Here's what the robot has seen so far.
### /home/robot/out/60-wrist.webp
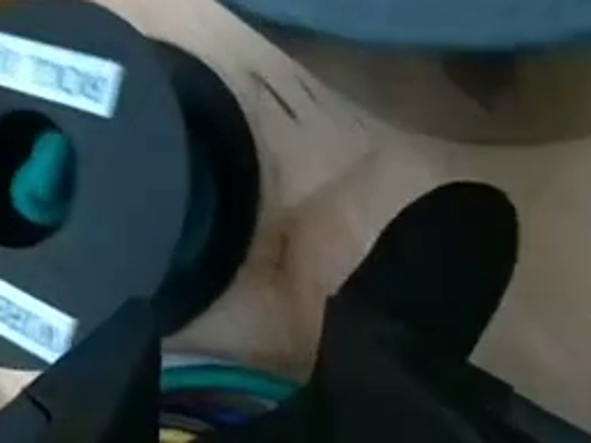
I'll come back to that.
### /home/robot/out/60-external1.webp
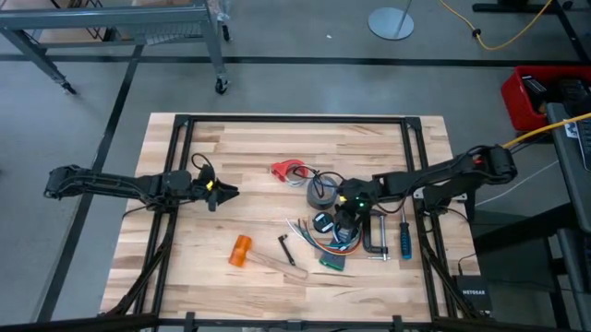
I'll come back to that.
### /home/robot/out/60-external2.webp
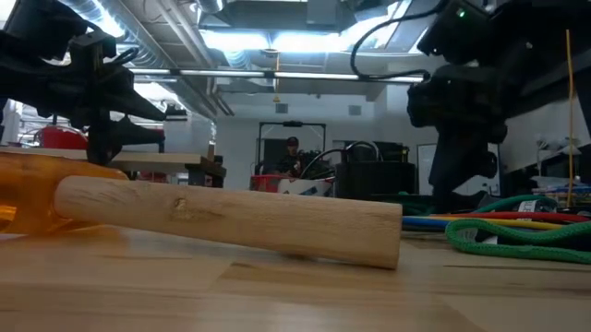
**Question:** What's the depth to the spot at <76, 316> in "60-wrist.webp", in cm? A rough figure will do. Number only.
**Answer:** 12

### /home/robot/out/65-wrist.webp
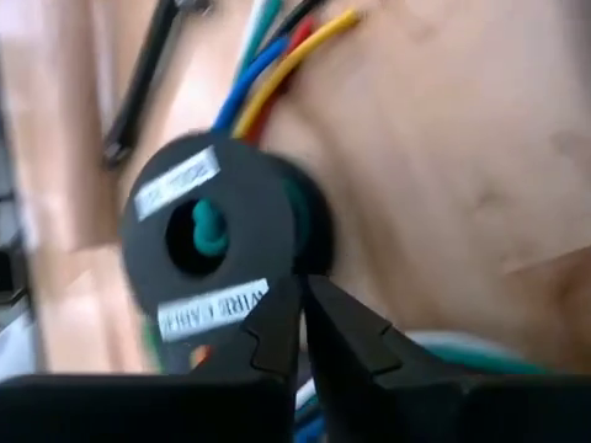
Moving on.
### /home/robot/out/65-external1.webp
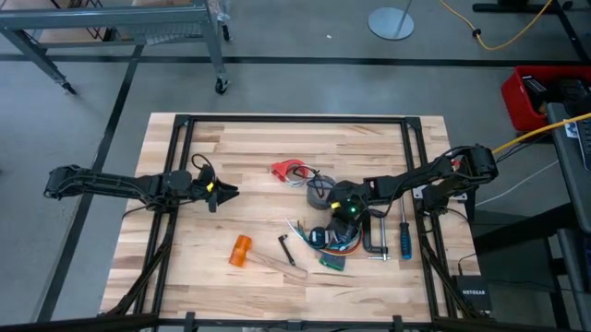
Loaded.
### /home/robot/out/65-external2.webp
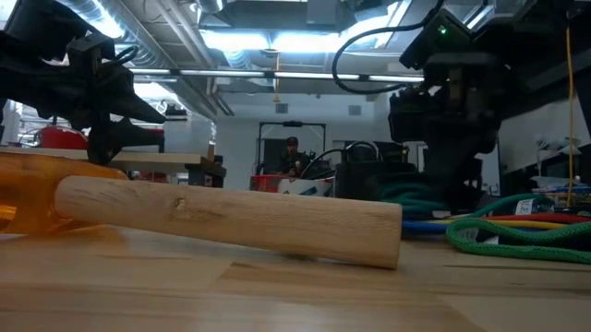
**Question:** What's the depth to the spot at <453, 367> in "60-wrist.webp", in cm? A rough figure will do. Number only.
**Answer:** 8

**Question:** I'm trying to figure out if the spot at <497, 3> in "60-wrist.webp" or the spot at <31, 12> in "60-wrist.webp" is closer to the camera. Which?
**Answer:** spot at <497, 3> in "60-wrist.webp"

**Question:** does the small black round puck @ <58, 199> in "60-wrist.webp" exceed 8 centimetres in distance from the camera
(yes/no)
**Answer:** yes

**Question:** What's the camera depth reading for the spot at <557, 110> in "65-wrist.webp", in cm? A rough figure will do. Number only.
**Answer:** 10

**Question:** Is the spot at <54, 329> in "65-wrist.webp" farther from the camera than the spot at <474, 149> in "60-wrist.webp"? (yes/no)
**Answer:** yes

